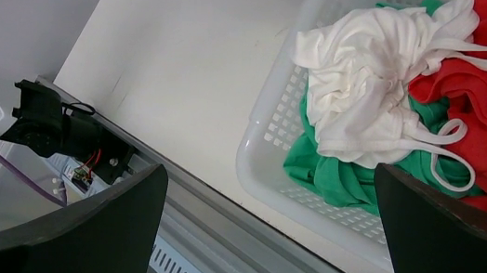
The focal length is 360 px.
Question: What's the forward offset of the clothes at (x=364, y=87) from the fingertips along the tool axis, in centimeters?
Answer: ~13.0 cm

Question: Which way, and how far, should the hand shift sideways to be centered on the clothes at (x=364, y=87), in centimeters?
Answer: 7.5 cm right

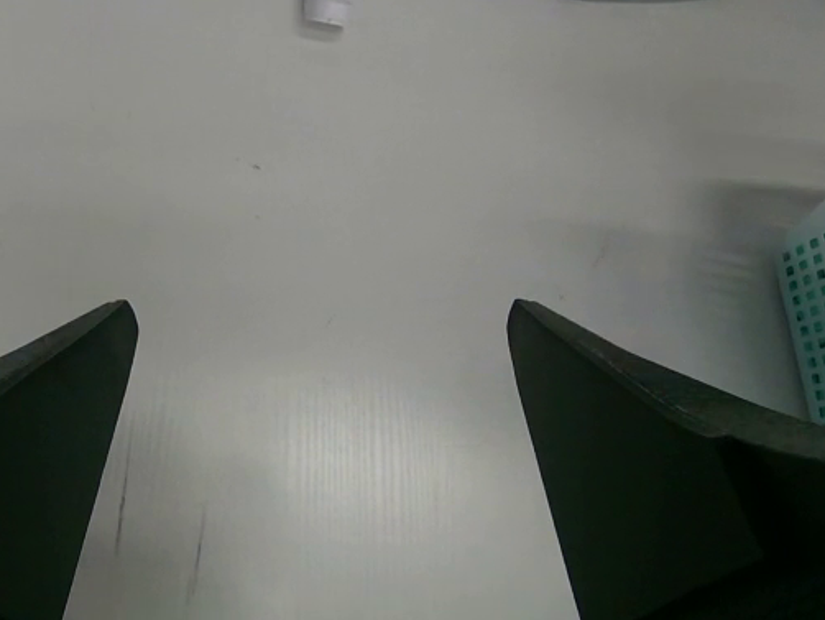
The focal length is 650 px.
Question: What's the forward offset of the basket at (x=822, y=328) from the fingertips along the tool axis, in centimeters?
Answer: ~13.1 cm

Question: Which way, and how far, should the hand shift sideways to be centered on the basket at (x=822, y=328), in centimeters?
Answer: 31.6 cm right

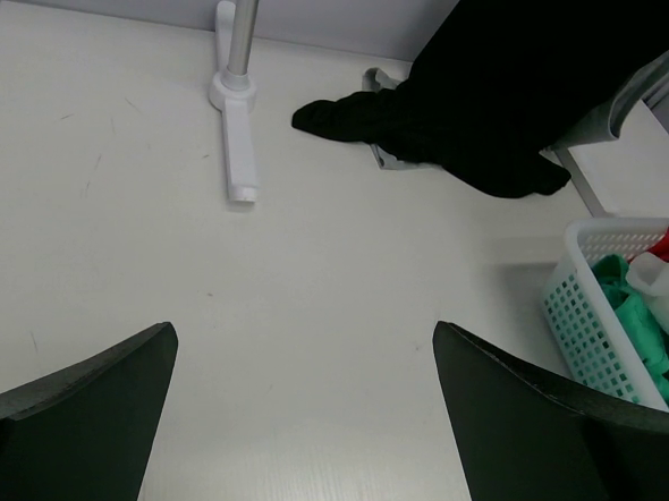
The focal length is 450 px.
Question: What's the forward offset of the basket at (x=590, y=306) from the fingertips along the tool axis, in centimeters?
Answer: ~15.7 cm

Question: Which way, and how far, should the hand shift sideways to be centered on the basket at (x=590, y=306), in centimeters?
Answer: 26.2 cm right

